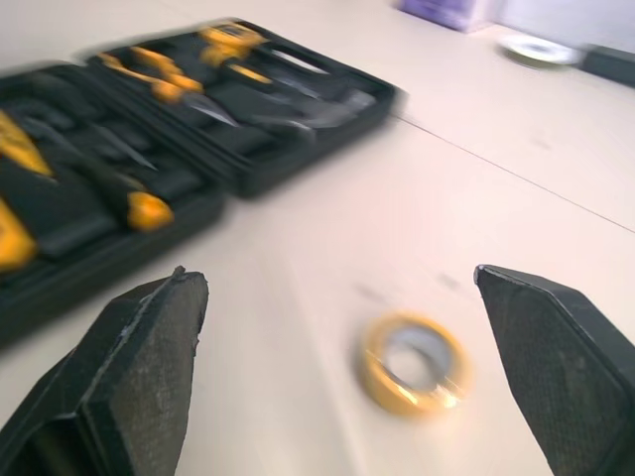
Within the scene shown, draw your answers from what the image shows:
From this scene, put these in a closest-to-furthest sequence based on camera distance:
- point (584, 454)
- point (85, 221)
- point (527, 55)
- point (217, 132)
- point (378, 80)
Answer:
point (584, 454) < point (85, 221) < point (217, 132) < point (378, 80) < point (527, 55)

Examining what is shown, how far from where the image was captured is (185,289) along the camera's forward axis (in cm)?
8.2

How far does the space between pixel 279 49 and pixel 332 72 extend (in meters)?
0.078

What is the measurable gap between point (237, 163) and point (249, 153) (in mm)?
19

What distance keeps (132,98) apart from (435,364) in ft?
0.939

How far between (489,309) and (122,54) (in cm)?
39.4

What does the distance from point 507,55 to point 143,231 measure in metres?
0.544

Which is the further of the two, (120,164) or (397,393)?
(120,164)

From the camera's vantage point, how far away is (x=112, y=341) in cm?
6.1

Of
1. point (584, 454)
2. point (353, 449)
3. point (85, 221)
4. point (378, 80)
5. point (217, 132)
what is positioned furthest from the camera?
point (378, 80)

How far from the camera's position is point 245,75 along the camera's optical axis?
34.9cm

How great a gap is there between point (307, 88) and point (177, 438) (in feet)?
1.061

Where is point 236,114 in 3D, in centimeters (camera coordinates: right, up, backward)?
(-6.1, 9.4, -30.4)

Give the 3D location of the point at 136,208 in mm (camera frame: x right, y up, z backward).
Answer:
(-101, 15, -219)

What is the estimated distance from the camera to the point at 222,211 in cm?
23.5

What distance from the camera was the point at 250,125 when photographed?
301mm

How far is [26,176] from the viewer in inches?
9.31

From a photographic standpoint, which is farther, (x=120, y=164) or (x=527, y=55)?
(x=527, y=55)

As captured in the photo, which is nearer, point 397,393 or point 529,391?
point 529,391

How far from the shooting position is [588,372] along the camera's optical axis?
6.0 centimetres

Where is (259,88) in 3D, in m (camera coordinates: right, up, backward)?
(-0.048, 0.126, -0.335)

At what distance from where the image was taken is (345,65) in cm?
38.7

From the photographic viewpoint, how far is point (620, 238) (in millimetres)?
276
